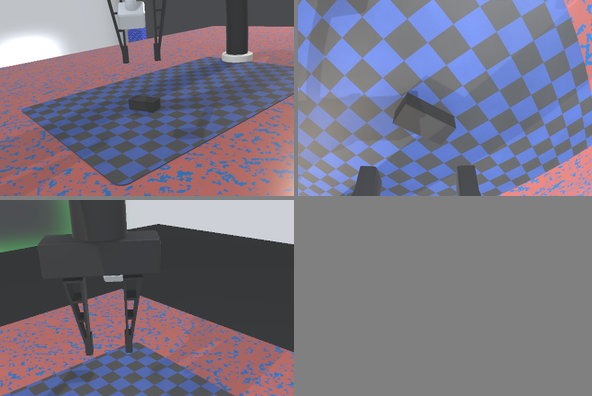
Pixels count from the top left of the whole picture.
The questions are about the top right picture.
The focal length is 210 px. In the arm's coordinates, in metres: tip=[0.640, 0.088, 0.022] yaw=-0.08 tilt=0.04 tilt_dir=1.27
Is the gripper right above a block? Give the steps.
Block: pixel (424, 119)
Going straight down, the gripper lands at: (421, 88)
Error right in the picture: about 0.002 m
Error up in the picture: about -0.021 m
Picture right, in the arm's axes = (cos(yaw), sin(yaw)) = (cos(-0.08), sin(-0.08)) = (0.997, -0.080)
Picture up, in the arm's axes = (-sin(yaw), cos(yaw)) = (0.080, 0.997)
Move = error right * picture right + error up * picture up = 0.002 * (0.997, -0.080) + (-0.021) * (0.080, 0.997) = (0.000, -0.021) m
Goal = tip + move = (0.640, 0.088) + (0.000, -0.021) = (0.640, 0.067) m
Distance to move = sqrt(0.000^2 + (-0.021)^2) = 0.021 m
Lined up (within 0.02 m)? 0.021 >= 0.02, so no
